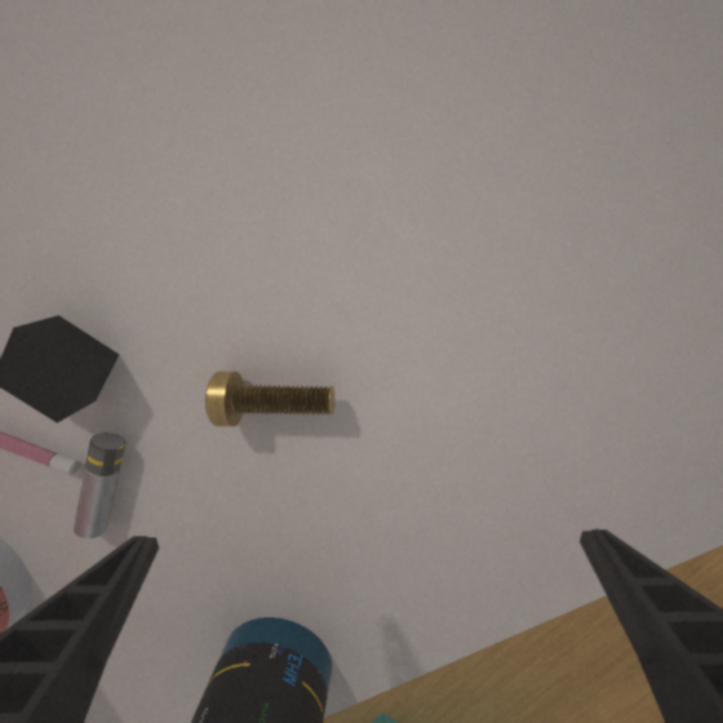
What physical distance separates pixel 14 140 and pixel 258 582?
0.720 ft

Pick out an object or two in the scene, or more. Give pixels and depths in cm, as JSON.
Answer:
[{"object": "bolt", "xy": [261, 399], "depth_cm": 18.6}, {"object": "battery", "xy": [98, 484], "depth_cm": 20.9}, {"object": "block", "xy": [54, 367], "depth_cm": 18.2}]

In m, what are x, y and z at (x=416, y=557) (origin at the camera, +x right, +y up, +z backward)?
(0.026, -0.091, -0.219)

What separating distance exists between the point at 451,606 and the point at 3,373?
220 mm

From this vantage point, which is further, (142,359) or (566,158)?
(142,359)

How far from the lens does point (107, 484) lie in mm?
212

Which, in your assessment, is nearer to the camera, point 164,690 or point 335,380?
point 335,380

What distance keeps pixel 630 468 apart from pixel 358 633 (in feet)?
0.498

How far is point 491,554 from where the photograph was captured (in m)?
0.214

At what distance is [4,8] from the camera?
0.170 metres

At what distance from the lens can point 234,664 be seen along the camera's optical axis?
21.6cm

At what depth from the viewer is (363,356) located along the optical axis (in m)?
0.193

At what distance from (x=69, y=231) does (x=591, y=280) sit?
0.679 ft

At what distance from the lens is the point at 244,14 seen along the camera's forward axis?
0.162 metres

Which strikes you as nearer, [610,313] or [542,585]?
[610,313]

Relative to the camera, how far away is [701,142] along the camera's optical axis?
0.521 ft

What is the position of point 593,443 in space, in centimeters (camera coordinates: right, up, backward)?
(9.6, -3.4, -19.4)

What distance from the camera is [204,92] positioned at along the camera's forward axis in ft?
0.560
